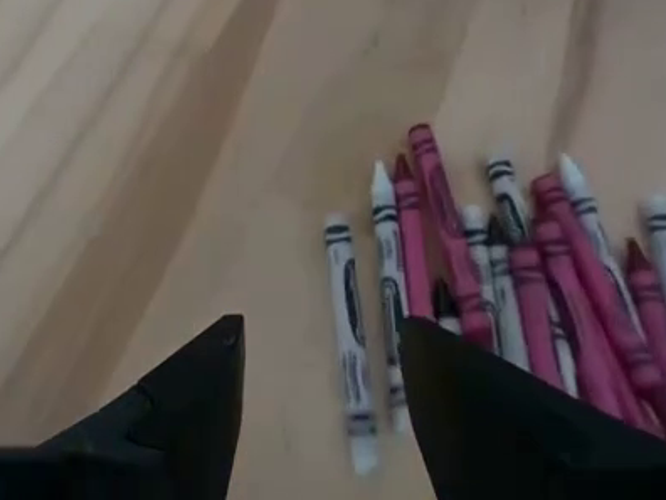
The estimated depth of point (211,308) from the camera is 17.2cm.
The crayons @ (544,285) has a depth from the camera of 18.7cm.
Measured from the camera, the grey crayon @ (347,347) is 17.4cm away.
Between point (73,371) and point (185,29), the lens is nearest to point (73,371).
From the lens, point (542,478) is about 6.4cm away.
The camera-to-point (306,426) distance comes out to 16.5cm.
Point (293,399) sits 16.7cm from the camera.
